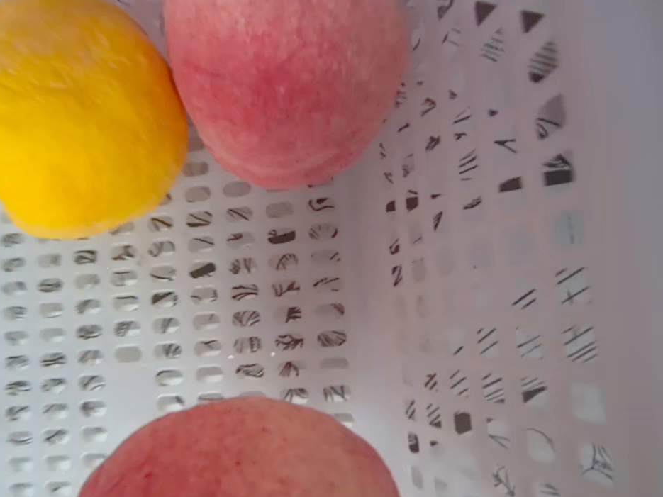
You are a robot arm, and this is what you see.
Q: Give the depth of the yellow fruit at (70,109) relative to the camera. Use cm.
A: Approximately 12.0 cm.
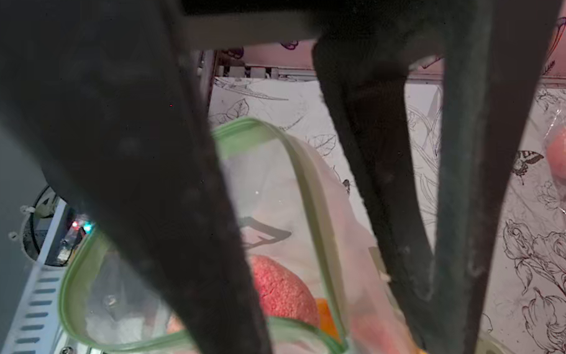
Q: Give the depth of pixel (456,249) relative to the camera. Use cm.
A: Approximately 6.8 cm.
